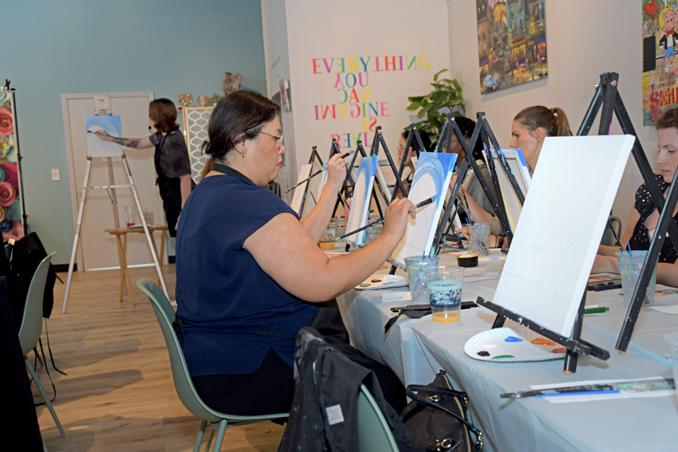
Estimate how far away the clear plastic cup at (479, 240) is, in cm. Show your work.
Edges: (480, 222), (480, 255)
Physical size ≈ 13.3 cm
Size in the image = 255 - 222 = 33 px
Focal length ≈ 540 px
Depth = focal length · physical size / size in the image = 540 · 13.3 / 33 = 217.6 cm
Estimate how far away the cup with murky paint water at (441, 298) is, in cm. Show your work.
Edges: (443, 266), (443, 322)
Physical size ≈ 13.8 cm
Size in the image = 322 - 266 = 56 px
Depth = focal length · physical size / size in the image = 540 · 13.8 / 56 = 133.1 cm
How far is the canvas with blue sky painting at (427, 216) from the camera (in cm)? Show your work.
Edges: (438, 152), (403, 269)
Physical size ≈ 38.5 cm
Size in the image = √((438 - 403)² + (269 - 152)²) = 122 px
Depth = focal length · physical size / size in the image = 540 · 38.5 / 122 = 170.4 cm
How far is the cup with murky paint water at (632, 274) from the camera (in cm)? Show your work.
Edges: (636, 250), (645, 304)
Physical size ≈ 13.3 cm
Size in the image = √((645 - 636)² + (304 - 250)²) = 55 px
Depth = focal length · physical size / size in the image = 540 · 13.3 / 55 = 130.6 cm
